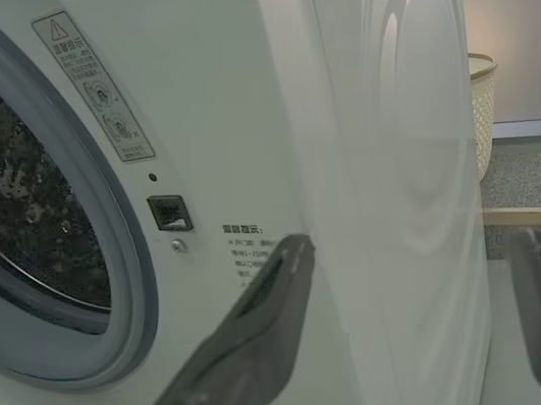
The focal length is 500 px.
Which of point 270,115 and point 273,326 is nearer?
point 273,326

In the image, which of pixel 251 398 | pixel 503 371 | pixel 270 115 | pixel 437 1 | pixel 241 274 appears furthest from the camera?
pixel 503 371

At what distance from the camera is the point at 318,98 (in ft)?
0.80

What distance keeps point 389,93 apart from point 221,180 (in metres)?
0.14

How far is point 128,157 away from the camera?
0.30 metres

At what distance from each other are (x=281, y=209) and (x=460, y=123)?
0.36m

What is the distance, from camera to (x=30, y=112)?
1.026 feet

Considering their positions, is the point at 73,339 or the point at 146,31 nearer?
the point at 146,31

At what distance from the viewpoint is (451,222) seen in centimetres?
49.3

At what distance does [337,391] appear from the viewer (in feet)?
0.97

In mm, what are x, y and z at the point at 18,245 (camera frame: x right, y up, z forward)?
(-227, -39, 544)

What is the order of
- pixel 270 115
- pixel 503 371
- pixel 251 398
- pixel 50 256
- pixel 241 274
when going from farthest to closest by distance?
pixel 503 371, pixel 50 256, pixel 241 274, pixel 270 115, pixel 251 398

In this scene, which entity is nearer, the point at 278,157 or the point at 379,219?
the point at 278,157

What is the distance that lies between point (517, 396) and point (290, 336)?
0.70 m

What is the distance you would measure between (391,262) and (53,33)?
231 millimetres

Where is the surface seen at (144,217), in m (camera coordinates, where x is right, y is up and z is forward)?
(-0.071, -0.008, 0.323)

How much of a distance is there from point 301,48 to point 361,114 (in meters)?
0.07

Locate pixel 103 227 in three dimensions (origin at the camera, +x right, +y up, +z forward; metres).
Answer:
(-0.096, -0.014, 0.335)

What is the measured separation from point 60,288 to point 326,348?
341mm

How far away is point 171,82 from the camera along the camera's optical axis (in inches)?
9.46

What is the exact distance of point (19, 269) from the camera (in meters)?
0.56

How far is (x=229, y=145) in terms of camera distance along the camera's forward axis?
24.2 cm

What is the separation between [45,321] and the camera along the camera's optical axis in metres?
0.52
